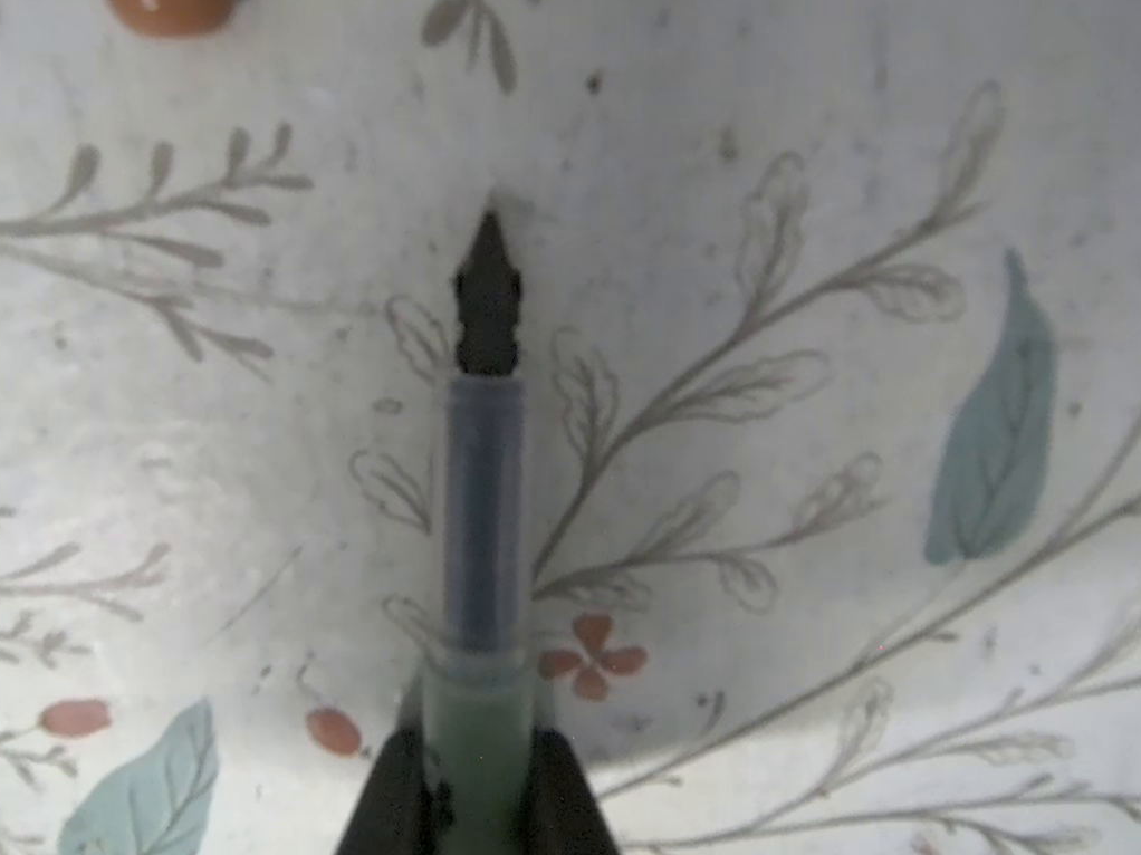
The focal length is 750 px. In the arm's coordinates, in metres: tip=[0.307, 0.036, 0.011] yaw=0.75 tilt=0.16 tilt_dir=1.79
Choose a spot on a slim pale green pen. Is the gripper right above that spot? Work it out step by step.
Slim pale green pen: pixel (478, 682)
Where the gripper would land: (491, 779)
Offset right in the picture ~ -0.002 m
Offset up in the picture ~ 0.021 m
Picture right, in the arm's axes = (cos(yaw), sin(yaw)) = (cos(0.75), sin(0.75)) = (0.732, 0.682)
Picture up, in the arm's axes = (-sin(yaw), cos(yaw)) = (-0.682, 0.732)
Move = offset right * picture right + offset up * picture up = -0.002 * (0.732, 0.682) + 0.021 * (-0.682, 0.732) = (-0.016, 0.014) m
Target = tip + move = (0.307, 0.036) + (-0.016, 0.014) = (0.291, 0.050) m
Length of the move = sqrt((-0.016)**2 + 0.014**2) = 0.021 m
Lined up (within 0.02 m)? 0.021 >= 0.02, so no
